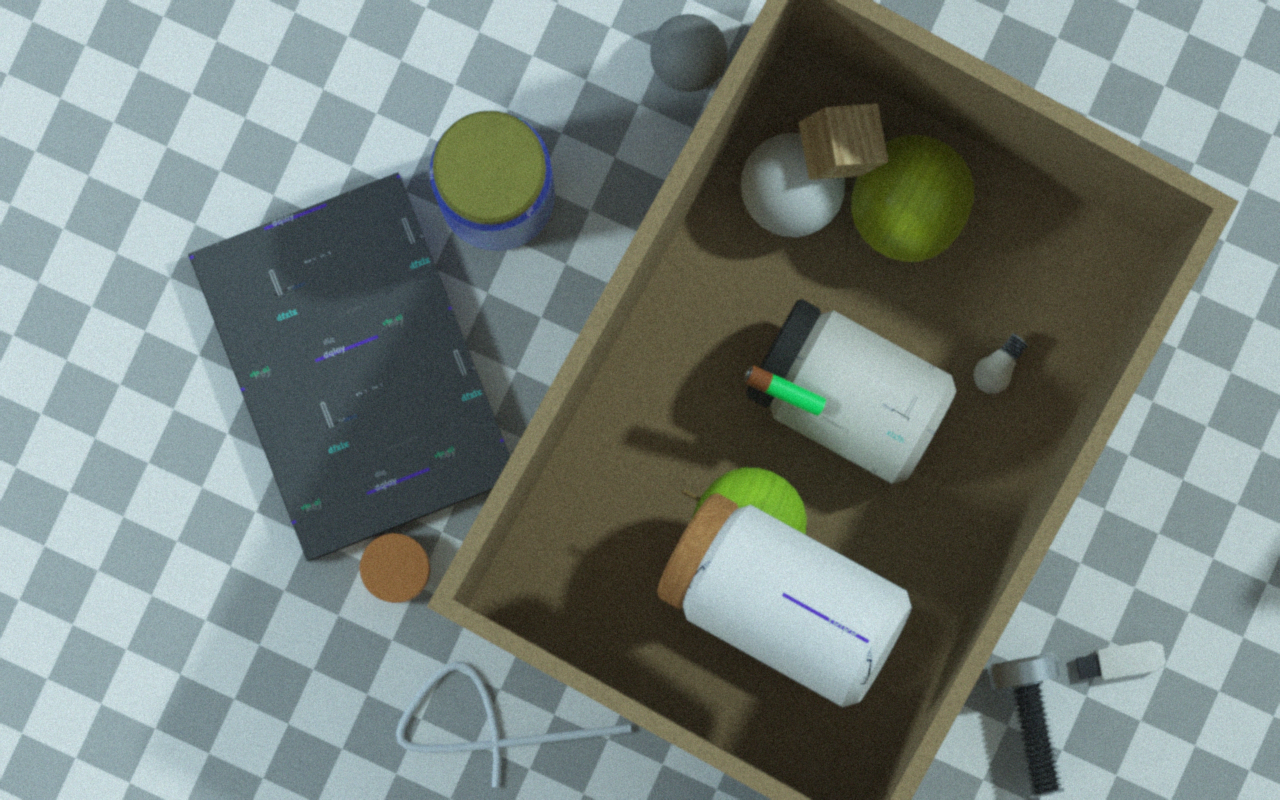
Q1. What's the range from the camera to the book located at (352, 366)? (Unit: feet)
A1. 6.7

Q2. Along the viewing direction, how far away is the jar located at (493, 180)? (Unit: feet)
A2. 6.4

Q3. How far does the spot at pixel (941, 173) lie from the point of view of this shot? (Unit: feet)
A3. 6.6

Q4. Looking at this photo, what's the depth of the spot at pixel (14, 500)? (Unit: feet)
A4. 6.8

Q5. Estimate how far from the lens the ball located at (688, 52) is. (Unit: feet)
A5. 6.7

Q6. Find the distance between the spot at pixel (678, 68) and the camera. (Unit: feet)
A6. 6.7

